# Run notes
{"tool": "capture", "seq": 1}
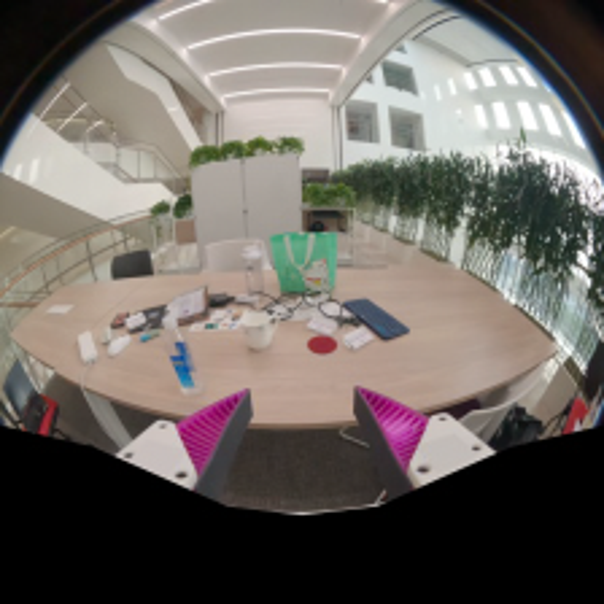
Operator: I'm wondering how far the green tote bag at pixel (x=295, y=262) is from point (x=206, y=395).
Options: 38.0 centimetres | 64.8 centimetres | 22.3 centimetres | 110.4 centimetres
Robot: 64.8 centimetres
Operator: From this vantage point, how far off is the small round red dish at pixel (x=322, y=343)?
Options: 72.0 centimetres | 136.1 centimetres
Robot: 72.0 centimetres
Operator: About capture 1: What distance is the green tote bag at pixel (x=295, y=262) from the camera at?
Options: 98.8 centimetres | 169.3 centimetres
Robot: 98.8 centimetres
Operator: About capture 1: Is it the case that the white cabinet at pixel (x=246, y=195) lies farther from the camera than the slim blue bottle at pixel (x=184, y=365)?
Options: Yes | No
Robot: Yes
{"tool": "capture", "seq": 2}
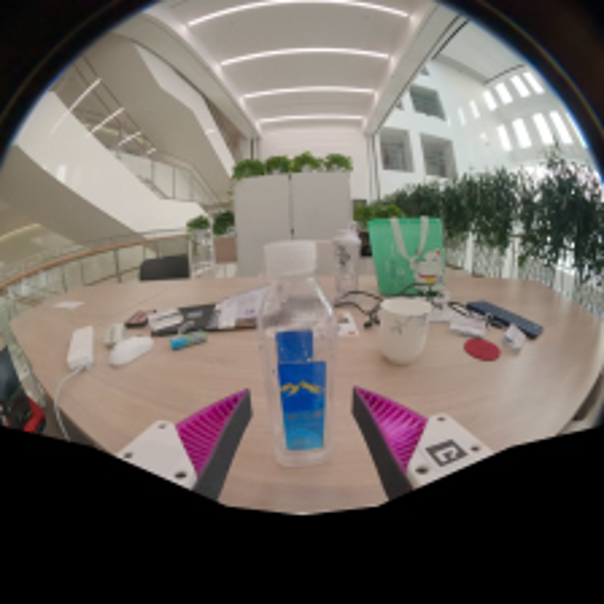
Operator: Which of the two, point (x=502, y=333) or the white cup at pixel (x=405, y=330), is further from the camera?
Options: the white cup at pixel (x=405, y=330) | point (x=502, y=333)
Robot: point (x=502, y=333)
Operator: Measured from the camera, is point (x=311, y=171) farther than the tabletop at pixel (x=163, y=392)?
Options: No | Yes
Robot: Yes
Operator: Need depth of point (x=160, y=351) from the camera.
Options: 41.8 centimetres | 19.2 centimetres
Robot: 41.8 centimetres
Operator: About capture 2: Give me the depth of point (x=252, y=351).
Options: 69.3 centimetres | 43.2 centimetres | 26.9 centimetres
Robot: 43.2 centimetres
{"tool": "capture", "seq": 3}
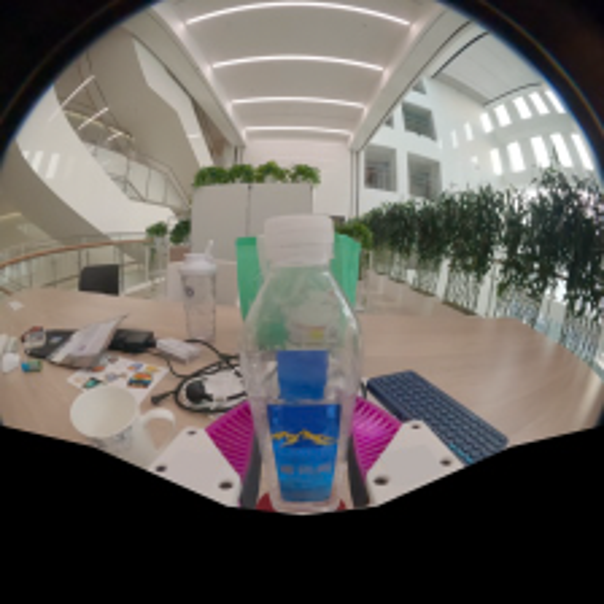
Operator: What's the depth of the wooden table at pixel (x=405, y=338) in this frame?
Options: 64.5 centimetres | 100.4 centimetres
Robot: 64.5 centimetres
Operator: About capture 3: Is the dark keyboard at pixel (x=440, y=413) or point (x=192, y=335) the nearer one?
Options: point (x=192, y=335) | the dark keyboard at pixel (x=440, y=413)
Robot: the dark keyboard at pixel (x=440, y=413)
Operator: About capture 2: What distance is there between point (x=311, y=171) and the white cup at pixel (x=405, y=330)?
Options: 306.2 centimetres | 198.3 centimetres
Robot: 306.2 centimetres
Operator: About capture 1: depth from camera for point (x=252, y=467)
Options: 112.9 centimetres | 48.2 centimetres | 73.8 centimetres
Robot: 112.9 centimetres
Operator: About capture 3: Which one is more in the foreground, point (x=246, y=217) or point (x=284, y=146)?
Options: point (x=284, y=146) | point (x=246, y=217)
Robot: point (x=246, y=217)
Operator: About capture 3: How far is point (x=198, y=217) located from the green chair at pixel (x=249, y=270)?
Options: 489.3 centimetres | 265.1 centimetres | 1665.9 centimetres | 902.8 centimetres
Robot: 265.1 centimetres
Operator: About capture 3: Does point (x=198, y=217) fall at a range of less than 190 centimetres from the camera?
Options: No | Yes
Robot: No
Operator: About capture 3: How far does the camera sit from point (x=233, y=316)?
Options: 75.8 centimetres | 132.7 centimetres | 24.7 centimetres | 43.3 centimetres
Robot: 75.8 centimetres
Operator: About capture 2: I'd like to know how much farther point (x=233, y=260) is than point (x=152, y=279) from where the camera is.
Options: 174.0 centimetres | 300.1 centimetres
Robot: 174.0 centimetres
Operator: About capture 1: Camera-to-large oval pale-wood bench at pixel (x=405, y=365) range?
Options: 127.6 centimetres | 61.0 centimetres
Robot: 61.0 centimetres
